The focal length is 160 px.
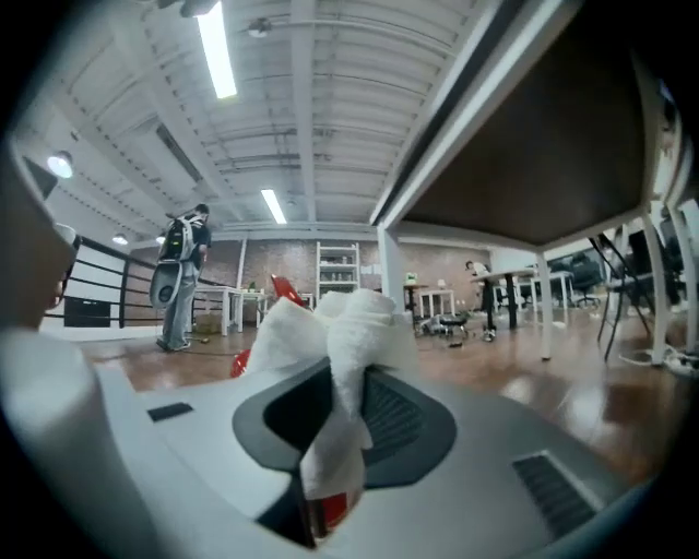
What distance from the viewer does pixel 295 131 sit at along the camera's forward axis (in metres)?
1.93

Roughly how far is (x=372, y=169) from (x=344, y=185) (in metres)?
0.70

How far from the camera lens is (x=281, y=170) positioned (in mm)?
2677

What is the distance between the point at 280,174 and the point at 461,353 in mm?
3828

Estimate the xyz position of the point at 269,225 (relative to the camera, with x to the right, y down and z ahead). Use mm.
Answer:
(-2056, -1337, 3931)

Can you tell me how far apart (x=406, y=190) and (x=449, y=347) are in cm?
155.2

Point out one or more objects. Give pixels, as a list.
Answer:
- person (184, 300)
- cloth (340, 337)
- extinguisher (241, 361)

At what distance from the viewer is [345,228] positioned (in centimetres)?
448.5

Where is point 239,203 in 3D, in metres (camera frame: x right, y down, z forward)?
(-2.656, -1.793, 3.408)

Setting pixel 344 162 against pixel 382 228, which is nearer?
pixel 382 228

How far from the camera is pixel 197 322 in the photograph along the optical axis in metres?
2.09

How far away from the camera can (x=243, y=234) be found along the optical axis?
4.10m

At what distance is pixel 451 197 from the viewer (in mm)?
386

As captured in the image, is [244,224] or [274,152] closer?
[274,152]

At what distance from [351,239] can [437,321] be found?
10.557ft

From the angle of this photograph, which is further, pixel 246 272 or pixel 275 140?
pixel 246 272

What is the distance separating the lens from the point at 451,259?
193.45 inches

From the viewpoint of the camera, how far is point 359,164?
265.7 centimetres
